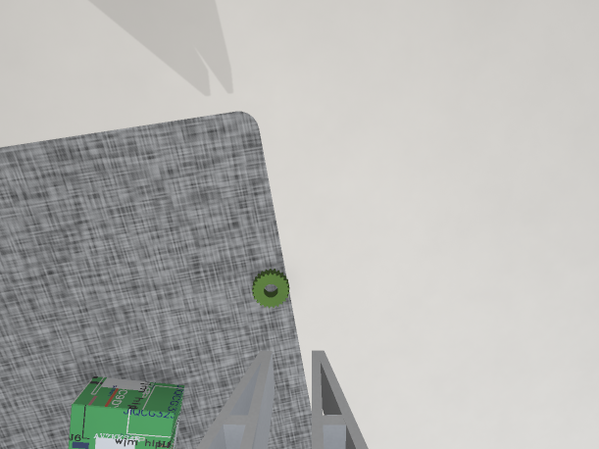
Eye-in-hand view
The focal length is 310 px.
Question: Can you measure the gear seen at (268,295) to the box seen at (124,421)?
Answer: 178 mm.

Question: So how far away from us is the box seen at (124,421) in this picture?
Answer: 293 mm.

Question: Is the camera closer to the gear seen at (268,295) than to point (433,363)? Write 1 for yes and 0 for no.
Answer: 1

Question: Verify: point (464,196) has smaller depth from the camera than point (149,60). Write 1 for yes and 0 for no.
Answer: 0

